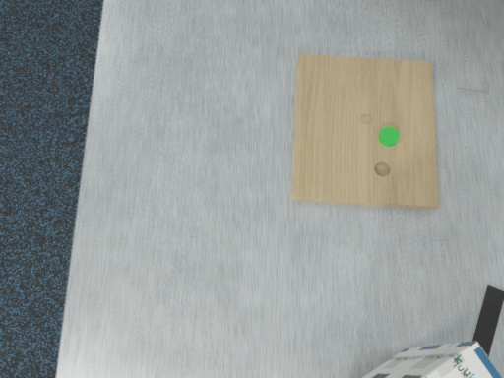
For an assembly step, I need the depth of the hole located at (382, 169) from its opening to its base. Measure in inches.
0.4 inches

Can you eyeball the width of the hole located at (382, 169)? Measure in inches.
0.7 inches

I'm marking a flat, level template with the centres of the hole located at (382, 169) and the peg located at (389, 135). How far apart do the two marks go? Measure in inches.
1.6 inches

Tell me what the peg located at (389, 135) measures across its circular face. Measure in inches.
0.9 inches

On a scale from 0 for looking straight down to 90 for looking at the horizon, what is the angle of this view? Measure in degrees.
19 deg

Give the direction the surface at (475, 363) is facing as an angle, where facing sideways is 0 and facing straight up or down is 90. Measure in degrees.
90 deg

